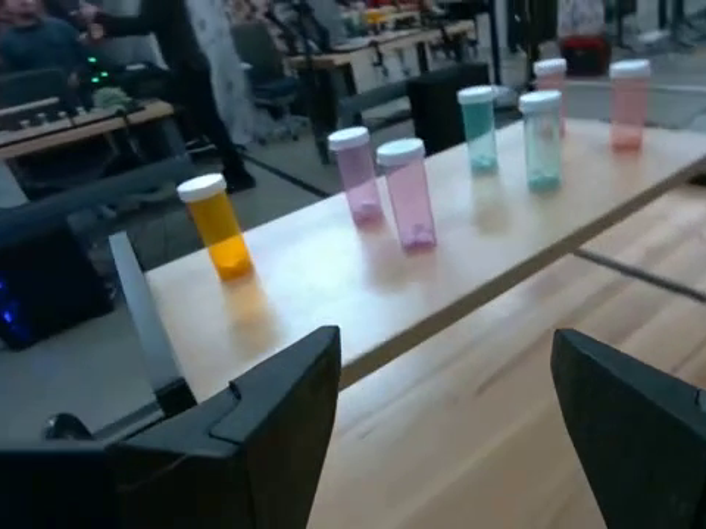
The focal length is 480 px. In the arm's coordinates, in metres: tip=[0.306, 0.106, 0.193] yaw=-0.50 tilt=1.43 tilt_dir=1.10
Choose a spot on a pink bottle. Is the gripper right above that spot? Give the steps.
Pink bottle: pixel (400, 155)
Going straight down, the gripper lands: below the image
Error right in the image ≈ -0.017 m
Error up in the image ≈ 0.166 m
Image right, in the arm's axes = (cos(yaw), sin(yaw)) = (cos(-0.50), sin(-0.50)) = (0.878, -0.479)
Image up, in the arm's axes = (-sin(yaw), cos(yaw)) = (0.479, 0.878)
Move = error right × image right + error up × image up = -0.017 × (0.878, -0.479) + 0.166 × (0.479, 0.878) = (0.065, 0.154) m
Goal = tip + move = (0.306, 0.106) + (0.065, 0.154) = (0.371, 0.260) m
Length of the move = √(0.065² + 0.154²) = 0.167 m
Lined up (within 0.02 m)? 0.167 ≥ 0.02, so no
